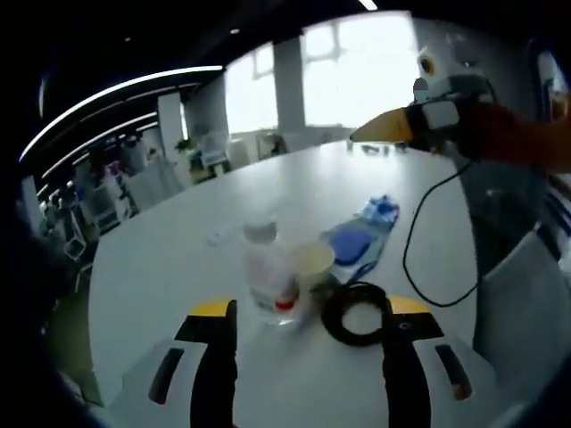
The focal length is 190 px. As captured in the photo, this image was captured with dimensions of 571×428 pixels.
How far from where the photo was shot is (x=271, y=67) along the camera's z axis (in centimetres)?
249.9

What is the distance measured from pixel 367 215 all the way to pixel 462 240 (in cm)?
28.4

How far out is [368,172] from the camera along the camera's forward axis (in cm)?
85.3

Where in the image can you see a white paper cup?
[310,264]

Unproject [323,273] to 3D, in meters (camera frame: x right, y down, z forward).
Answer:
(0.026, 0.070, 0.242)

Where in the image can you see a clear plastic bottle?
(265, 283)

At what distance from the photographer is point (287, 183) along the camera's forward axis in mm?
780

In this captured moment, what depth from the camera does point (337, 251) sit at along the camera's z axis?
1.218ft

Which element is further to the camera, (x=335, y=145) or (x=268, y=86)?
(x=268, y=86)

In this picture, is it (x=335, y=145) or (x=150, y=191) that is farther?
(x=335, y=145)

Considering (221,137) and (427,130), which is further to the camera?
(221,137)

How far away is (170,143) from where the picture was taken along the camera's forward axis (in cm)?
385.6

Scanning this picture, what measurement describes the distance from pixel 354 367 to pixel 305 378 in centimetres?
6.5

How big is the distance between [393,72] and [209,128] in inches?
183.17

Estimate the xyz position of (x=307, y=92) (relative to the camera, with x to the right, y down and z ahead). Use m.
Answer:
(0.051, -1.943, 2.416)

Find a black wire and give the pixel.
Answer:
[408, 241]

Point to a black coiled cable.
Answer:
[353, 310]

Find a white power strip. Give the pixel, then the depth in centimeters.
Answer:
(223,235), 47.2 centimeters

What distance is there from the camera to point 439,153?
1372mm

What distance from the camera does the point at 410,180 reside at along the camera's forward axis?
0.75m

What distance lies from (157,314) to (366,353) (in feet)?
1.21

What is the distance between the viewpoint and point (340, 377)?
17.5cm

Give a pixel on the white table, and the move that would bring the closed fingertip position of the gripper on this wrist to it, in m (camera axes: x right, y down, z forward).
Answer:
(294, 205), offset (-0.026, -0.096, 0.467)
